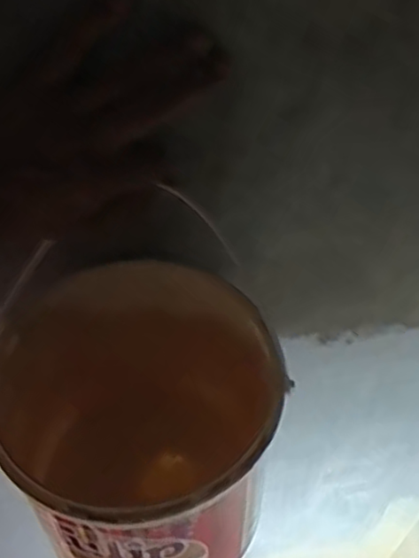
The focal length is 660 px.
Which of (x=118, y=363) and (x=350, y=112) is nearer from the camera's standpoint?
(x=350, y=112)

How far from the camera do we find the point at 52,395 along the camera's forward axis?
0.524 metres

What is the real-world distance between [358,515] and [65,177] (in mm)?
720

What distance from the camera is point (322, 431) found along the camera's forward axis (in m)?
0.718

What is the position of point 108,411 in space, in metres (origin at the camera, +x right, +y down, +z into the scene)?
(-0.089, 0.116, 0.580)

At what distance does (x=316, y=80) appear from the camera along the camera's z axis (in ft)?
1.262

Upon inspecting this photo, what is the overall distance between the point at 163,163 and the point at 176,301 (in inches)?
6.75

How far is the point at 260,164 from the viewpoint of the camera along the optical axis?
42.5 cm

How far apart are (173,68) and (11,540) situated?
65.2 centimetres

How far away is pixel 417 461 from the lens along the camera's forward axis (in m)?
0.814

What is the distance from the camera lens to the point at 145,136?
36.2 cm

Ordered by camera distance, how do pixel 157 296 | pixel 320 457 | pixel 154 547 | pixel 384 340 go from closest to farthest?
1. pixel 154 547
2. pixel 157 296
3. pixel 384 340
4. pixel 320 457

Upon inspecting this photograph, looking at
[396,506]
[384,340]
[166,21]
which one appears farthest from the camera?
[396,506]

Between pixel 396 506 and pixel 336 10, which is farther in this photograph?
pixel 396 506

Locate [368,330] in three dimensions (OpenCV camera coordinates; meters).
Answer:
(0.140, 0.046, 0.590)

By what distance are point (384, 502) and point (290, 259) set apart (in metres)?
0.530

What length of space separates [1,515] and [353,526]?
1.569 ft

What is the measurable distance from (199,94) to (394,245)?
217 millimetres

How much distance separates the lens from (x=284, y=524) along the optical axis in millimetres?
903

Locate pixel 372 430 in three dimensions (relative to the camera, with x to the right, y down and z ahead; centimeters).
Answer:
(17.7, 16.4, 72.9)

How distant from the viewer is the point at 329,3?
13.84 inches

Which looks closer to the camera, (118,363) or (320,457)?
(118,363)

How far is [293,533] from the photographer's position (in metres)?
0.936
